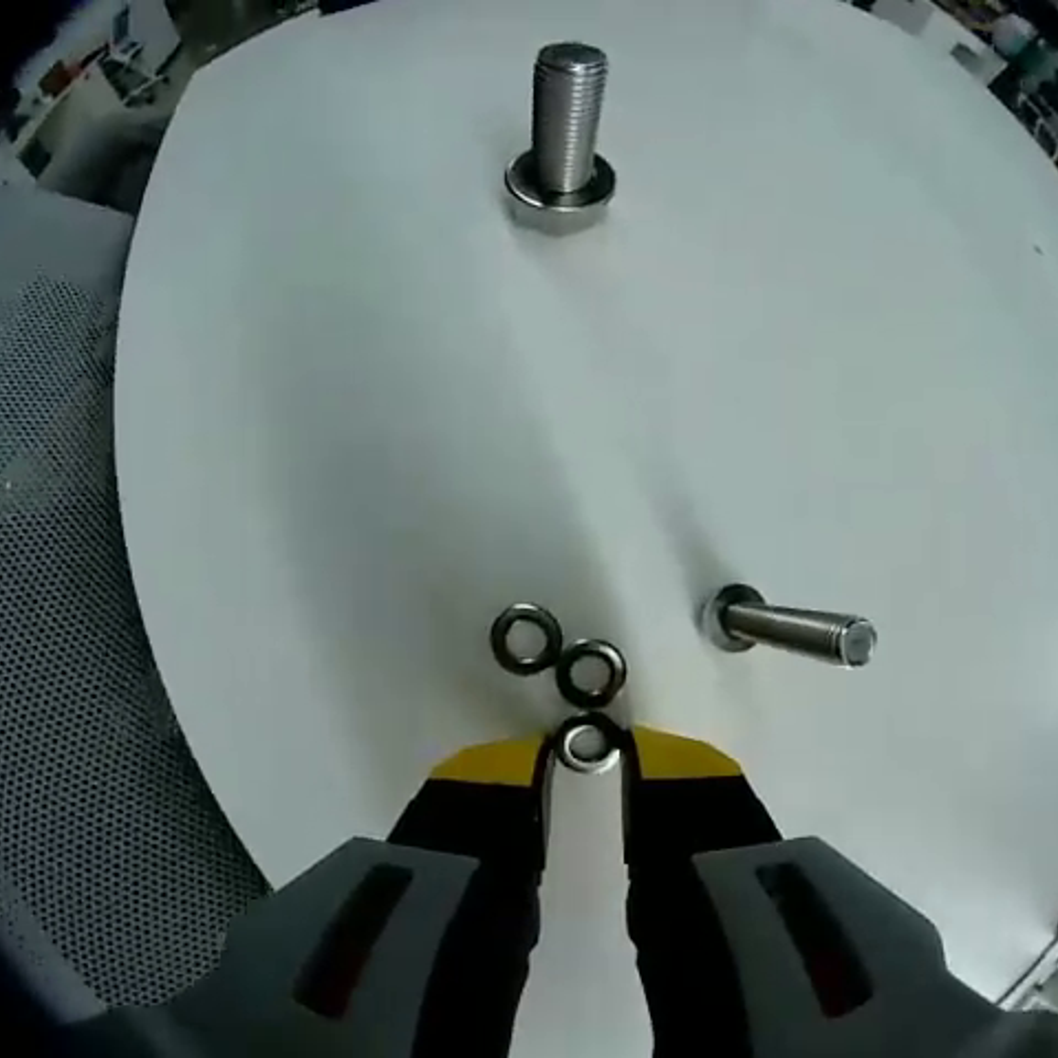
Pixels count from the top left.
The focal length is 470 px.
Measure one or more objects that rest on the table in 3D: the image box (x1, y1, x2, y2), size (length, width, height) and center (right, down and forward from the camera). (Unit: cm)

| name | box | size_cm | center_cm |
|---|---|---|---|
| silver metal bolt | [703, 584, 877, 668] | [1.7, 1.3, 6.0] | [5.4, 2.2, 9.4] |

